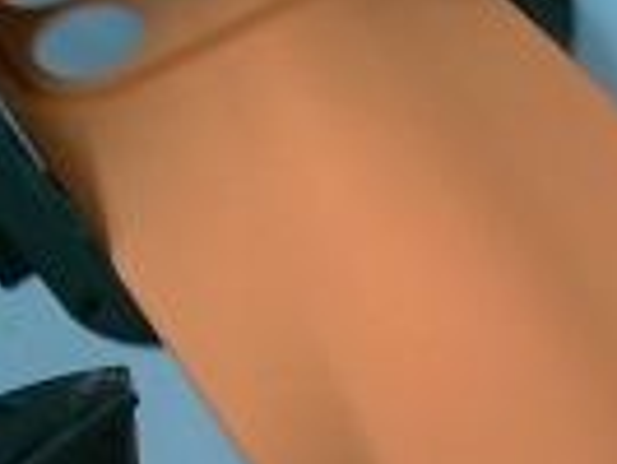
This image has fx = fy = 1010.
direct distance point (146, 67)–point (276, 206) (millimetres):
35
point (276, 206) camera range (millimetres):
154
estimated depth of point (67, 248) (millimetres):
151
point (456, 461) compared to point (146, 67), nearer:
point (456, 461)
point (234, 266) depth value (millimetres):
149
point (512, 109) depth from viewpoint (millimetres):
156
